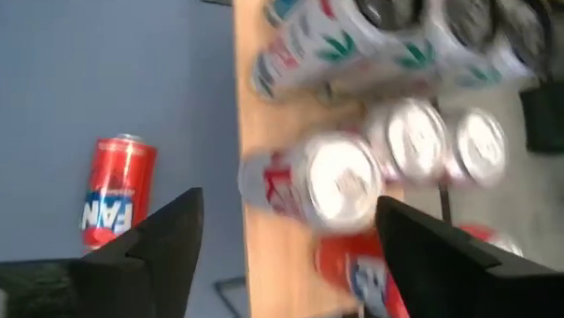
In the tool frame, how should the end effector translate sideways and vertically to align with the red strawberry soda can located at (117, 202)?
16.4 cm to the left, 9.4 cm down
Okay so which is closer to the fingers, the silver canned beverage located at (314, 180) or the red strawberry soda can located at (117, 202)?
silver canned beverage
